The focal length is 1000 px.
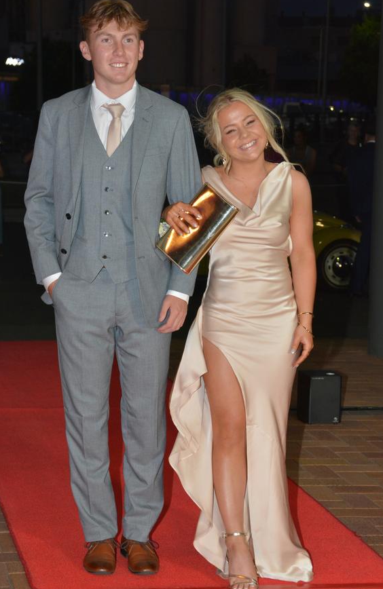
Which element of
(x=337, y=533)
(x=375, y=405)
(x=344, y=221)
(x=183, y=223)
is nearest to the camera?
(x=183, y=223)

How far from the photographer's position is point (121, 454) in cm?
574

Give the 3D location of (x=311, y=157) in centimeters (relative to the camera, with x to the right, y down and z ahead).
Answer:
(166, -190, 1388)

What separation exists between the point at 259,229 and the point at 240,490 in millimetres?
1034

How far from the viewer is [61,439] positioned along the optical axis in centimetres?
602

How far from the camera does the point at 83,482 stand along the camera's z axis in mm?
3955

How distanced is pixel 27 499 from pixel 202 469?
124cm

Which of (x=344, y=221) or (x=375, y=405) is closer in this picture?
(x=375, y=405)

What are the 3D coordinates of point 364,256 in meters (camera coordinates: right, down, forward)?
(2.03, -0.44, 11.77)

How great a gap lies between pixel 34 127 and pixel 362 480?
88.7 ft

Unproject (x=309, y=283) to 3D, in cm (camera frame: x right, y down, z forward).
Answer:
(47, -4, 401)

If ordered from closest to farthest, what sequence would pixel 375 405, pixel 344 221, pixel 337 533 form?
pixel 337 533
pixel 375 405
pixel 344 221

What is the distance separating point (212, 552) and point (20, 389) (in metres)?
3.60

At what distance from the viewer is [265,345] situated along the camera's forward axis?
3909mm

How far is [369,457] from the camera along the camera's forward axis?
5952 millimetres

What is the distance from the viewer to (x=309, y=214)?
402cm

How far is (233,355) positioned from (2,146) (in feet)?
108

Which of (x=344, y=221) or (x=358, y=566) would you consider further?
(x=344, y=221)

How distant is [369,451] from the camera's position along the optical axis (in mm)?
6077

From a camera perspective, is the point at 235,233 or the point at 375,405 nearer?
the point at 235,233

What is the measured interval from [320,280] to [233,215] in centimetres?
897

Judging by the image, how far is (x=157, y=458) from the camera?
4.04 meters

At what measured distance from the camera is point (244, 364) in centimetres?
390
